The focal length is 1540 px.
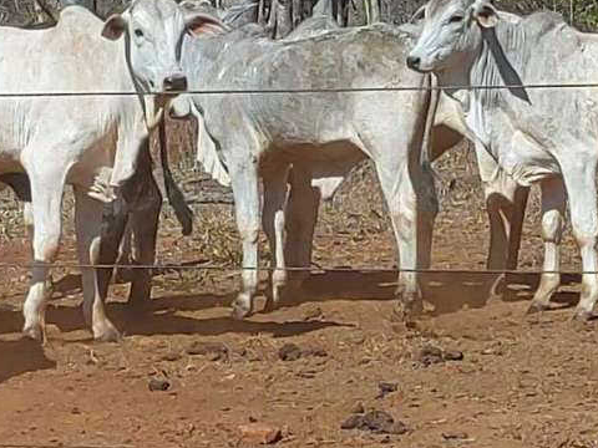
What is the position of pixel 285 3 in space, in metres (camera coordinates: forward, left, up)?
(15.62, 0.13, 2.25)

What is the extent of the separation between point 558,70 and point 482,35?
49 centimetres

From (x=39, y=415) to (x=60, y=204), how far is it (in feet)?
5.74

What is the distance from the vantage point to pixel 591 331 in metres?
8.27

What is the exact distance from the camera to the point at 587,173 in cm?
873

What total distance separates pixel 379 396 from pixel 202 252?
15.3ft

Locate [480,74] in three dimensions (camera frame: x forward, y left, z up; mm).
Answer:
(9091, -1070, 886)

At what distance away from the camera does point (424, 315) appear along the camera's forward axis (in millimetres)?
8844

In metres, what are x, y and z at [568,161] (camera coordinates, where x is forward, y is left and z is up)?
(8.77, -1.53, 0.36)

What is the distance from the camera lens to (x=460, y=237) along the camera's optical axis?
39.2 ft

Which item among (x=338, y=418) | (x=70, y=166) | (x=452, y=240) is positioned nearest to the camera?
(x=338, y=418)

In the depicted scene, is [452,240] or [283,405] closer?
[283,405]

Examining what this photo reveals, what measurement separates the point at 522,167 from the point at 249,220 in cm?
165

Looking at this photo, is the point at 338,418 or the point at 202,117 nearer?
the point at 338,418

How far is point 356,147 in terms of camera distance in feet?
29.8

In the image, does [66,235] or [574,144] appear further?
[66,235]

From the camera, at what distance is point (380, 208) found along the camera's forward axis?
13.0 meters

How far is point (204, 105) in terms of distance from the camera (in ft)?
31.0

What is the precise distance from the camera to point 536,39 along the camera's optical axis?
904cm

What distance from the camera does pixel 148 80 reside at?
8134 millimetres

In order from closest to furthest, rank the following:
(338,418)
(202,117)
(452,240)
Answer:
(338,418), (202,117), (452,240)

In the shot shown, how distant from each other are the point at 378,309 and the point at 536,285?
1.40 meters

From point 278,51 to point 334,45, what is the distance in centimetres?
41
